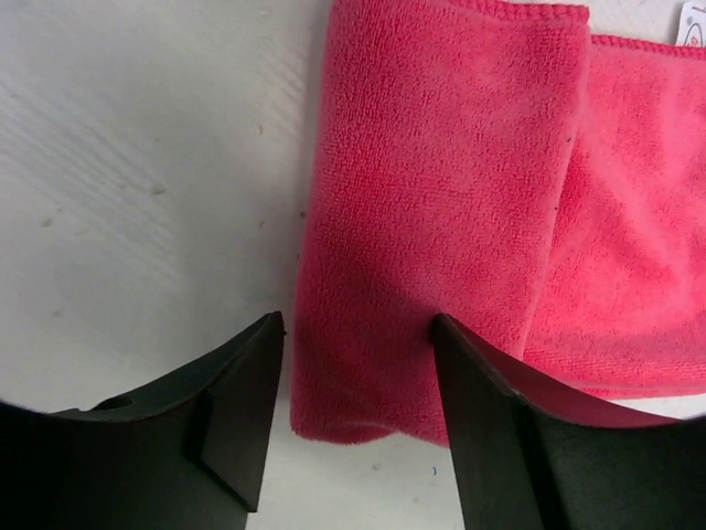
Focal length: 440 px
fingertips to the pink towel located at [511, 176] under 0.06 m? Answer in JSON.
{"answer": false}
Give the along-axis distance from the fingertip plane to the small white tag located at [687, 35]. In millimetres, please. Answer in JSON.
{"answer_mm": 102}
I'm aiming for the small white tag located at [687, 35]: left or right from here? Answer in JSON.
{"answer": "right"}
